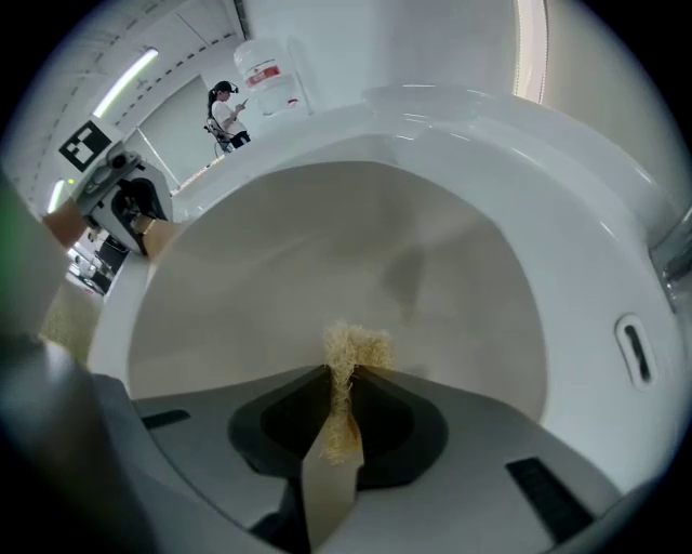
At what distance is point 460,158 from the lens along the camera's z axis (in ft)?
0.329

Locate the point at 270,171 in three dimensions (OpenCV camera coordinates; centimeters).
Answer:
(-7.9, -12.2, 14.9)

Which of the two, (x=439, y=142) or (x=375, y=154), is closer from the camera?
(x=439, y=142)

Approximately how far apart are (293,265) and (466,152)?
199 mm

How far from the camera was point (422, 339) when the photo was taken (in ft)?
0.426

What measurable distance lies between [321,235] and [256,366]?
150mm

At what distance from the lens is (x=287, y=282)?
17.2 centimetres

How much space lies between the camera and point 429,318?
13.2cm

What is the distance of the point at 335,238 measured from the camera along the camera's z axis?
0.173 m

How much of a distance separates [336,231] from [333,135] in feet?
0.667

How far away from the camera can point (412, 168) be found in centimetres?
13.9

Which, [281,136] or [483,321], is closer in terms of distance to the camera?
[483,321]

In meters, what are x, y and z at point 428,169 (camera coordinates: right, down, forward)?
(0.079, -0.107, 0.124)

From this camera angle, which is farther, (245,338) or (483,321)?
(245,338)

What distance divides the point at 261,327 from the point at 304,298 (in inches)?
2.14

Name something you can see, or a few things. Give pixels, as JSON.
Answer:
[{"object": "straw-coloured fibre scrubber", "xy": [351, 352]}]

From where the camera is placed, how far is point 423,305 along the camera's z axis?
0.444ft

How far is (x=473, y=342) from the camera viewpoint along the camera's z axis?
11.5cm
